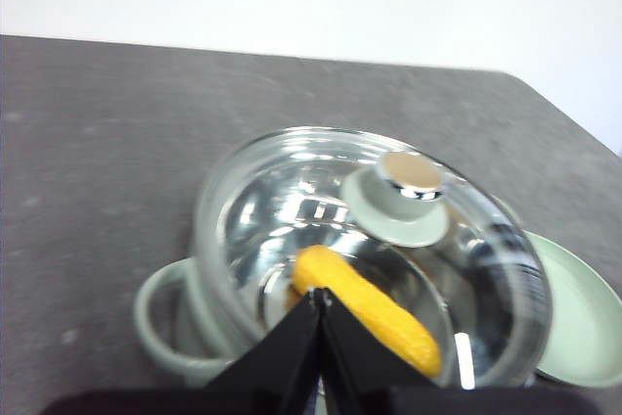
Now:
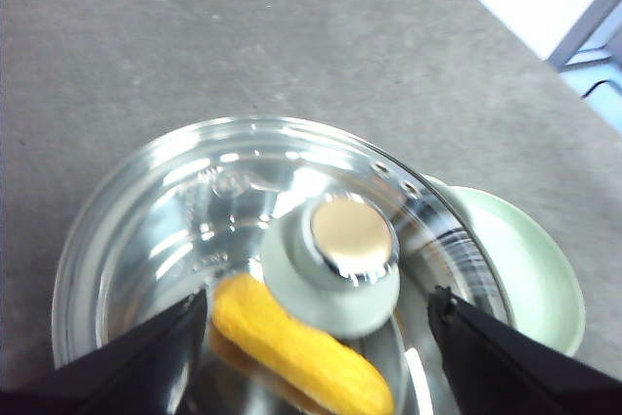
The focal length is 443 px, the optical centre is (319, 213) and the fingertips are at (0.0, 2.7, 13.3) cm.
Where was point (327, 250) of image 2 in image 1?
[394, 179]
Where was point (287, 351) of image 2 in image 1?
[350, 300]
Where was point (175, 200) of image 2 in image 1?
[280, 179]
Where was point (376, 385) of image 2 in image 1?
[424, 339]
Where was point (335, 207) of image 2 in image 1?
[402, 158]
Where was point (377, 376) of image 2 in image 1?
[426, 333]
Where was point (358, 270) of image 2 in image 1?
[416, 190]
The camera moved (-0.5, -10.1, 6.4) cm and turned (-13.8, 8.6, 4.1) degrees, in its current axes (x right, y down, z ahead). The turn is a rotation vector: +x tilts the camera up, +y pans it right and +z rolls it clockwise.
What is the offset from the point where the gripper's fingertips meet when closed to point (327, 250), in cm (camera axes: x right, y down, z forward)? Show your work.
Match in image 1: (394, 179)
Lens distortion: small
With the camera's turn undone = (394, 179) rotated by (13.8, -8.6, -4.1) degrees = (322, 65)
Disparity in y = 65 - 250 = -185 px
Pixels from centre = 65 - 213 = -148 px
Depth = (focal length * move down - pixels from centre * move ahead) / disparity = (443 * (-10.1) - (-148) * 6.4) / (-185) = (-4474.3 - (-947.2)) / (-185) = -3527.1 / (-185) = 19.1 cm
Right of the camera = (x - centre x) * depth / focal length = (327 - 319) * 19.1 / 443 = 0.3 cm
Down from the camera = (y - centre y) * depth / focal length = (250 - 213) * 19.1 / 443 = 1.6 cm
Offset = (right, down, depth) - fingertips = (0.3, 1.6, 19.1) - (0.0, 2.7, 13.3) = (0.3, -1.1, 5.8) cm
Between the fingers? no
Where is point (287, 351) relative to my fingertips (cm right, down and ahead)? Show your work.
Match in image 1: (350, 300)
Lens distortion: small
With the camera's turn undone = (350, 300) rotated by (13.8, -8.6, -4.1) degrees = (285, 192)
Disparity in y = 192 - 351 = -159 px
Pixels from centre = 192 - 213 = -21 px
Depth = (focal length * move down - pixels from centre * move ahead) / disparity = (443 * (-10.1) - (-21) * 6.4) / (-159) = (-4474.3 - (-134.4)) / (-159) = -4339.9 / (-159) = 27.3 cm
Right of the camera = (x - centre x) * depth / focal length = (287 - 319) * 27.3 / 443 = -2.0 cm
Down from the camera = (y - centre y) * depth / focal length = (351 - 213) * 27.3 / 443 = 8.5 cm
Offset = (right, down, depth) - fingertips = (-2.0, 8.5, 27.3) - (0.0, 2.7, 13.3) = (-2.0, 5.8, 14.0) cm
Between the fingers? no
